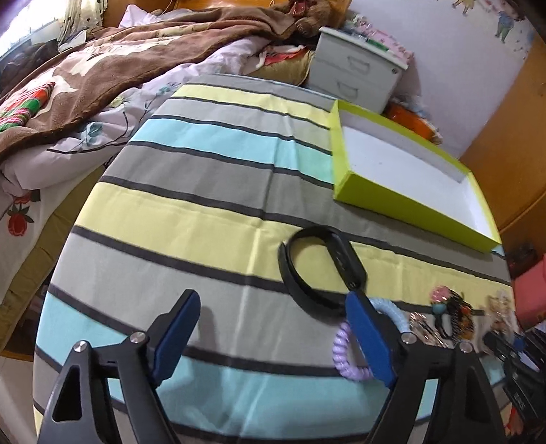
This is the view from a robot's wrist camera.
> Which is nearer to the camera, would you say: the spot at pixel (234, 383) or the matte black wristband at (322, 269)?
The spot at pixel (234, 383) is nearer.
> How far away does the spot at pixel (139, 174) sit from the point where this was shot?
162 millimetres from the camera.
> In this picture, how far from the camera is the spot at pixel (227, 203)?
The depth is 164 millimetres.
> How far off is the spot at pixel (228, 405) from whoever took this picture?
The depth is 92 millimetres.
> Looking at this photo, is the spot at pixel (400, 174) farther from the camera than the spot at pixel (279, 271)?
Yes
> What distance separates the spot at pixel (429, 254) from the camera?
Around 183 millimetres.
